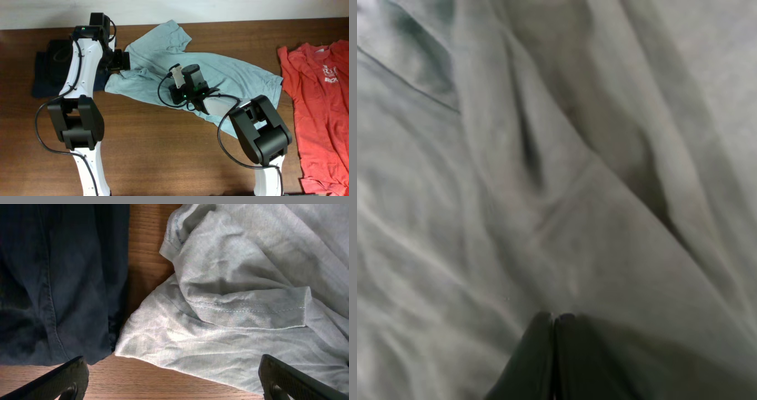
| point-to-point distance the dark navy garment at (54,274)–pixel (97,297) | 34 mm |
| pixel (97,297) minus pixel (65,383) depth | 64 mm |
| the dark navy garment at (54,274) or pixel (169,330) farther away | pixel (169,330) |
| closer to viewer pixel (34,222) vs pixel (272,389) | pixel (272,389) |
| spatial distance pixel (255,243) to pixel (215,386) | 169 mm |
